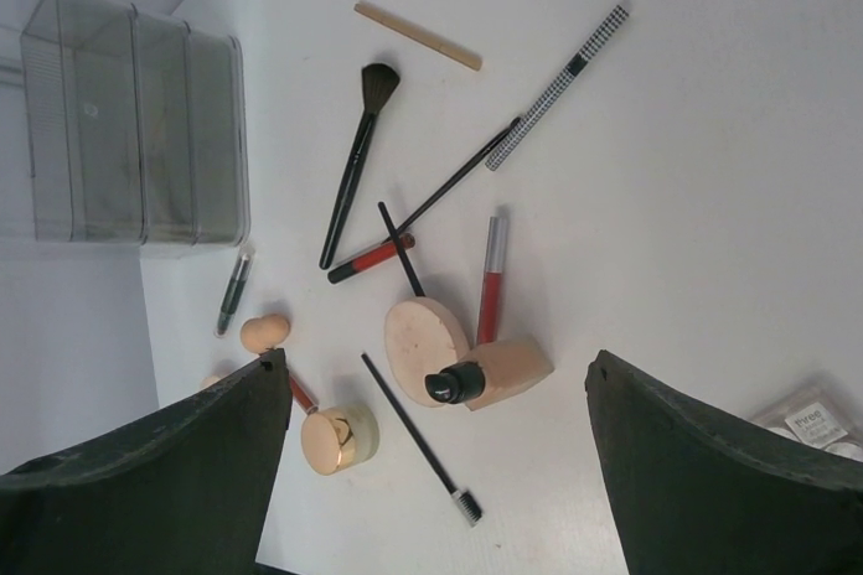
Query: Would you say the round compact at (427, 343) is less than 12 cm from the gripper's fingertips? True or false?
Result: false
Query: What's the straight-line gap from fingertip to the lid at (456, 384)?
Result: roughly 16.3 cm
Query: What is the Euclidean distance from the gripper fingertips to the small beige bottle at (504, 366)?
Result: roughly 19.2 cm
